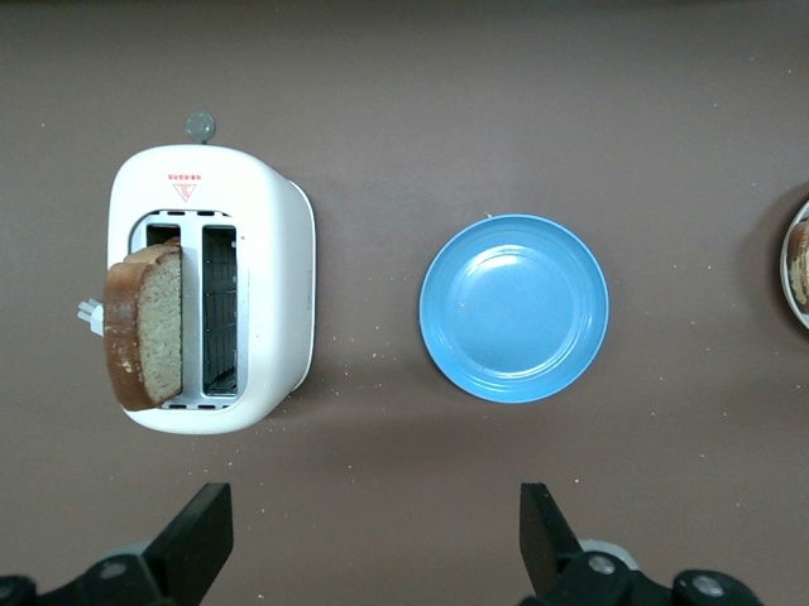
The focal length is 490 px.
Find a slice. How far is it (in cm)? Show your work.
Pixel: (144, 284)
Opposite edges: (142, 249), (142, 409)
Span in the image = 409 - 249 = 160 px
True span ≈ 10.6 cm
Distance = focal length * true span / span in the image = 490 * 10.6 / 160 = 32.5 cm
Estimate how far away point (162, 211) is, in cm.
36.2
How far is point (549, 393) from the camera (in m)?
0.517
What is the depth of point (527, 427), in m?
0.547
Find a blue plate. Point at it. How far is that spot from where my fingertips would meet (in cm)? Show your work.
Where the fingertips would meet: pixel (378, 493), depth ≈ 16.4 cm
Blue plate: pixel (515, 302), depth ≈ 52.9 cm
Forward = object depth - fingertip depth = 52.9 - 16.4 = 36.5 cm
Right of the fingertips ≈ 12.5 cm
Down from the fingertips ≈ -6.9 cm
Distance = sqrt(forward^2 + right^2 + down^2) = sqrt(36.5^2 + 12.5^2 + (-6.9)^2) = 39.2 cm
